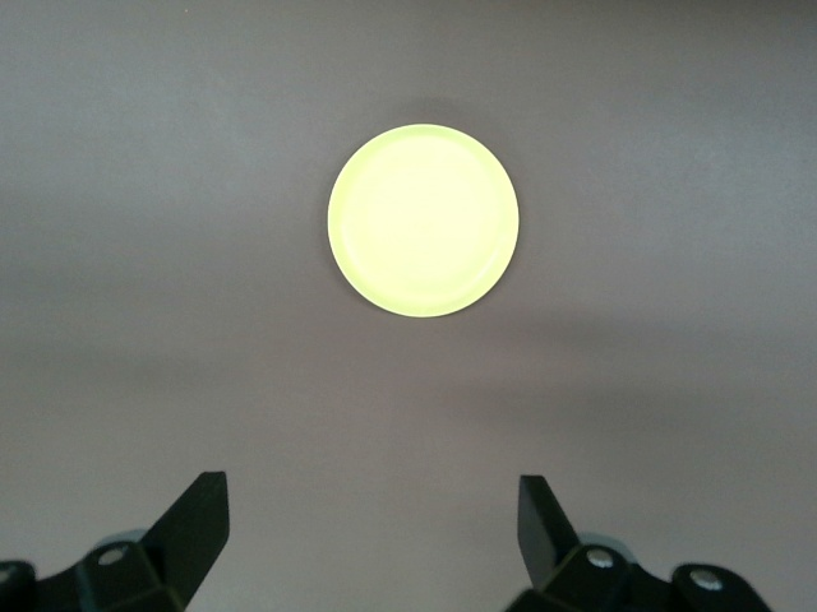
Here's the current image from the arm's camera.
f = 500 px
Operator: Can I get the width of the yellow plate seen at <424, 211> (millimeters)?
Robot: 186 millimeters
